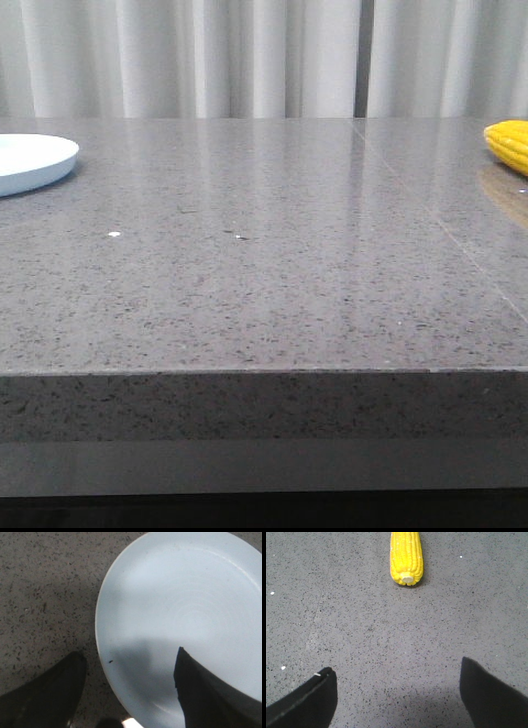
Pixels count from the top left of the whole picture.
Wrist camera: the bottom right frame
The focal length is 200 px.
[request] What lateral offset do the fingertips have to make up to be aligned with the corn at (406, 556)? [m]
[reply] For the corn at (406, 556): 0.011 m to the right.
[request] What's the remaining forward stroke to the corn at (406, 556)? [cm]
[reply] It's 21.5 cm.
